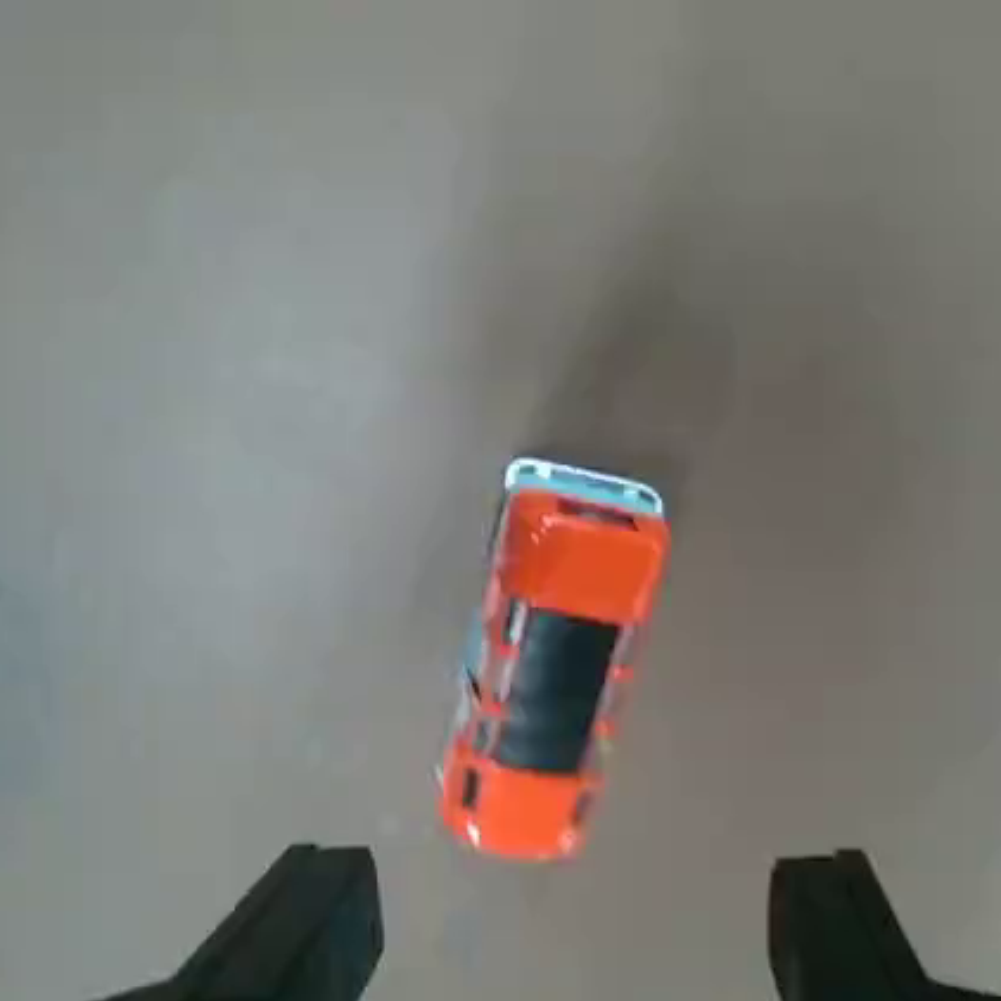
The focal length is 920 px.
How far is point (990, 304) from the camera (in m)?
0.306
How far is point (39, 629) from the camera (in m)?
0.288
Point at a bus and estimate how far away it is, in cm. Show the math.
Location: (553, 660)
Edge pixels: (514, 857), (595, 471)
Apparent span = √((595 − 514)² + (857 − 471)²) = 394 px
Real span ≈ 12.2 cm
Distance from the camera = focal length × real span / apparent span = 920 × 12.2 / 394 = 28.5 cm
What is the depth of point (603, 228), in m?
0.279
